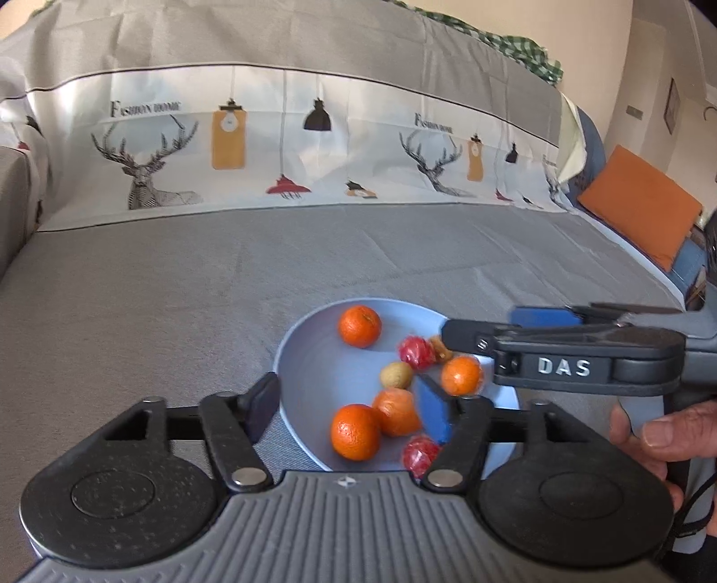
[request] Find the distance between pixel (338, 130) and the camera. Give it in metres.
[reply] 0.600
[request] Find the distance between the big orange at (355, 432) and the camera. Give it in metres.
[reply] 0.197
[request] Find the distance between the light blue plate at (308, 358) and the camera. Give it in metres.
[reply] 0.267
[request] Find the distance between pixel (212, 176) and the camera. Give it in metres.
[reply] 0.515
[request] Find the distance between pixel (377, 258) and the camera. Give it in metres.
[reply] 0.439
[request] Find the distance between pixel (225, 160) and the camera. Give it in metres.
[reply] 0.524
